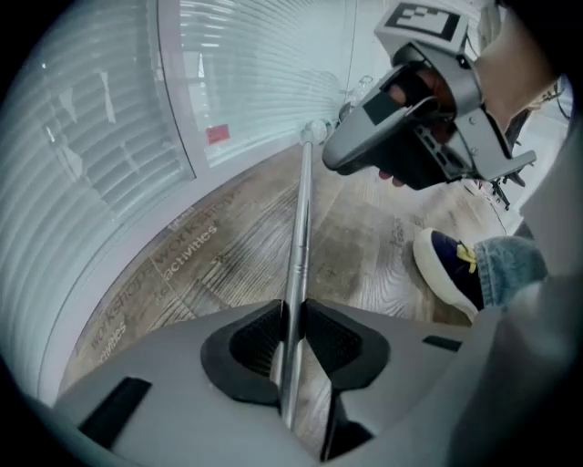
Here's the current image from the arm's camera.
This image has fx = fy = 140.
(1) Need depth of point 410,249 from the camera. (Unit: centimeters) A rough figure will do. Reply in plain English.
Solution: Point 410,249 sits 19 cm from the camera.
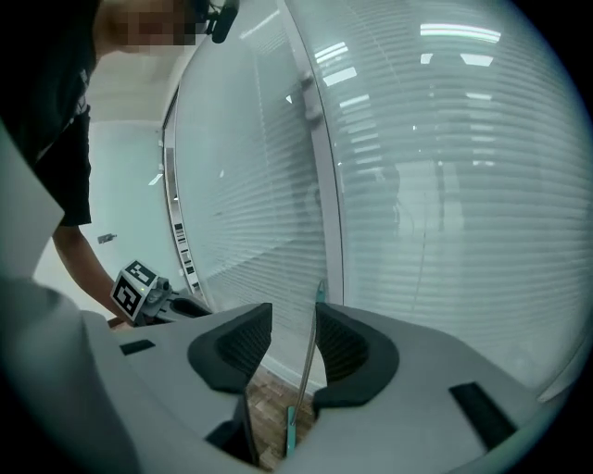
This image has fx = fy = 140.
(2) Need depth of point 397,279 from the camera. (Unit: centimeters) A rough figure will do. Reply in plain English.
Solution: Point 397,279 sits 24 cm from the camera.
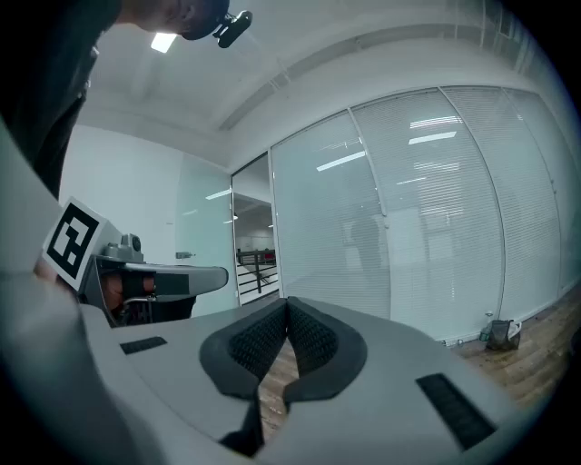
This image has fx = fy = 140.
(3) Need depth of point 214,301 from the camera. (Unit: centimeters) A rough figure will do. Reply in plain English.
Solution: Point 214,301 sits 173 cm from the camera.
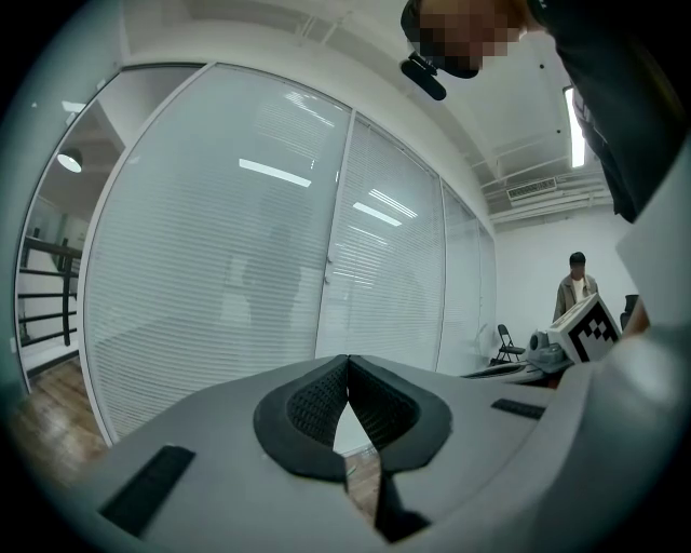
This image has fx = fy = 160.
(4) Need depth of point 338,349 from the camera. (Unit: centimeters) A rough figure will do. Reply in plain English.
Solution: Point 338,349 sits 78 cm from the camera.
